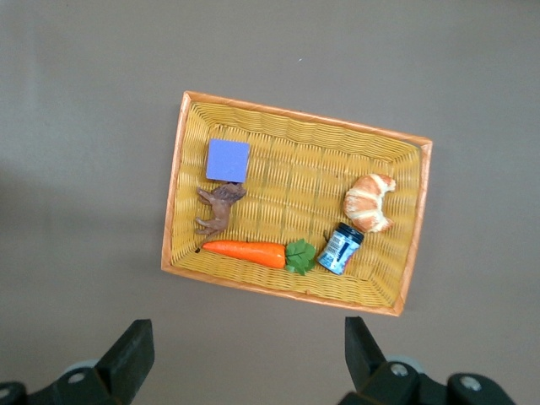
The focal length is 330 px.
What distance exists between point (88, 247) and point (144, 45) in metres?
0.360

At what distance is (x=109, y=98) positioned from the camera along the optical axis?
1.825 ft

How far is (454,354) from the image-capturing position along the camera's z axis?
0.580m

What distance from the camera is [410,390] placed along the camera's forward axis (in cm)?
9.5

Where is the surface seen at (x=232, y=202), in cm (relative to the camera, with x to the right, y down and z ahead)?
(-6.6, -0.3, 54.4)

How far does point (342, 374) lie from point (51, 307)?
1.729ft

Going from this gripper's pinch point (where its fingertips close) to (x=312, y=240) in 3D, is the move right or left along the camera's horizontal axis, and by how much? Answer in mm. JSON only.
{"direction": "right", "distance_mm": 81}

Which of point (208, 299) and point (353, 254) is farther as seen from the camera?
point (208, 299)

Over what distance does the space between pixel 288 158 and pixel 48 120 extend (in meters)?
0.418

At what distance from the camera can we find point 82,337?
1.862ft

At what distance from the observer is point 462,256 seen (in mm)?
571

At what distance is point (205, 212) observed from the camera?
555 mm

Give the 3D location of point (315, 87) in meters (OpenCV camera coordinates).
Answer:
(0.073, -0.199, 0.557)

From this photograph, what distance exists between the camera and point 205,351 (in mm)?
571

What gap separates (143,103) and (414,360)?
65.8cm

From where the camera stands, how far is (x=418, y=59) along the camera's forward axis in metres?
0.554

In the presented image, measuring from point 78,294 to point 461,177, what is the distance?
0.697m

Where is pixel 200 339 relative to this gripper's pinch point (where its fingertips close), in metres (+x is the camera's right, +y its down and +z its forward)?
(-0.115, 0.178, 0.406)

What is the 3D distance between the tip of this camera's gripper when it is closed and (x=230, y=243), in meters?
0.394

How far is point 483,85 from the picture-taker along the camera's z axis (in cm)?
55.6

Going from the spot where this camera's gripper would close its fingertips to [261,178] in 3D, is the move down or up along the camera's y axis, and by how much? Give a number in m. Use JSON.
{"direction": "up", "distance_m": 0.103}

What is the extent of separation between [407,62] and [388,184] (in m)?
0.217

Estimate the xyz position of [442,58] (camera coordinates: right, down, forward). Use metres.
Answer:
(0.292, -0.249, 0.554)
